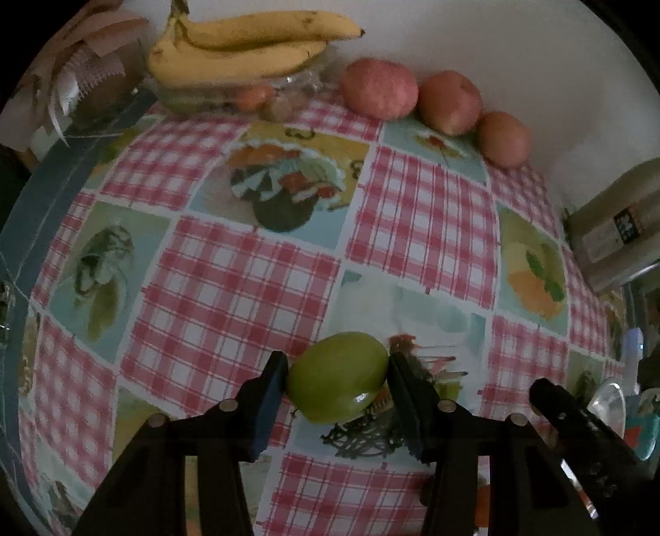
A string stretched from the spot at pixel x=324, y=80 to the spot at pixel x=322, y=506 would measure 15 in.
Seen from the camera, the spot at pixel x=457, y=372 lies at a depth of 6 in.
The straight-line distance between the spot at pixel x=251, y=261 and the spot at pixel x=249, y=491 is 6 in.
The distance separating the spot at pixel x=457, y=372 and the spot at pixel x=342, y=300 is roughly 4 in.
The spot at pixel x=324, y=80 lies at roughly 8 in from the camera.
The spot at pixel x=342, y=300 lies at roughly 6 in from the camera.
Looking through the camera, the spot at pixel x=249, y=491 is about 4 in away.
